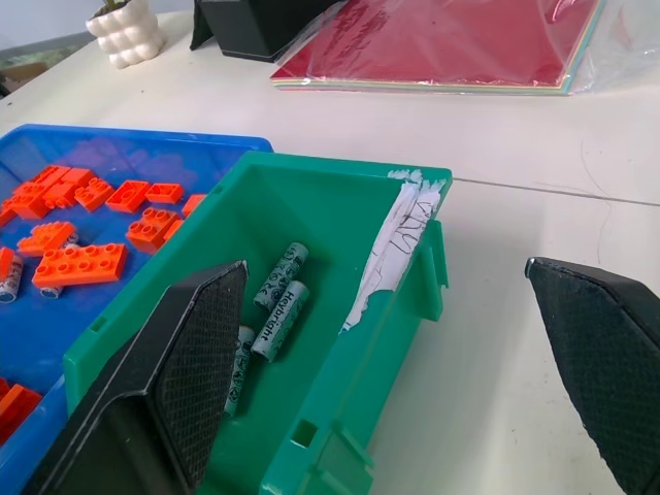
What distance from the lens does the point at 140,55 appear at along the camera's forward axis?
0.657 meters

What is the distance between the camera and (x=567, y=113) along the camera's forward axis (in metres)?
0.296

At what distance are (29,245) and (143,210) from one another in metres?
0.099

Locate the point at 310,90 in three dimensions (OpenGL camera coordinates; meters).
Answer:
(-0.017, 0.163, -0.428)

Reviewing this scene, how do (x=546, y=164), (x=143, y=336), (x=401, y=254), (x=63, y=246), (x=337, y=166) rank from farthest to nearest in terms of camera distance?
(x=63, y=246) > (x=546, y=164) > (x=337, y=166) > (x=401, y=254) > (x=143, y=336)

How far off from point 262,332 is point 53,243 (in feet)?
0.735

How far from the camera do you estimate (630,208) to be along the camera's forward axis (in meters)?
0.228

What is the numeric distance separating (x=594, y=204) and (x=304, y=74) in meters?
0.303

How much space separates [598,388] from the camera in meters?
0.074

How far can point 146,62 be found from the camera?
0.646 metres

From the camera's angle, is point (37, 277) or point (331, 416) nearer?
point (331, 416)

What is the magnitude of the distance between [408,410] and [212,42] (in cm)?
61.1

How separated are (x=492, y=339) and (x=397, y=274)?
76mm

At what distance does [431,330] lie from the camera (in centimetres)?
20.8

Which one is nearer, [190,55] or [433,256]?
[433,256]

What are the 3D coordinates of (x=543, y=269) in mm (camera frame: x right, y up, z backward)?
(51, -5, -95)

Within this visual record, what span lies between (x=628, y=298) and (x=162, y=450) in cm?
8.0

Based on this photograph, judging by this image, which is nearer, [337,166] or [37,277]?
[337,166]

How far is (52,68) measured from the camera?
30.83 inches

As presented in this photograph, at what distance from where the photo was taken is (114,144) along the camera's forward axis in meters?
0.336

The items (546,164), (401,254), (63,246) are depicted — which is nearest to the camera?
(401,254)

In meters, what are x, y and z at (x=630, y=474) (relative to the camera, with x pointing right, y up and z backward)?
(0.049, -0.037, -0.066)

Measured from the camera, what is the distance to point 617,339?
6.9 cm
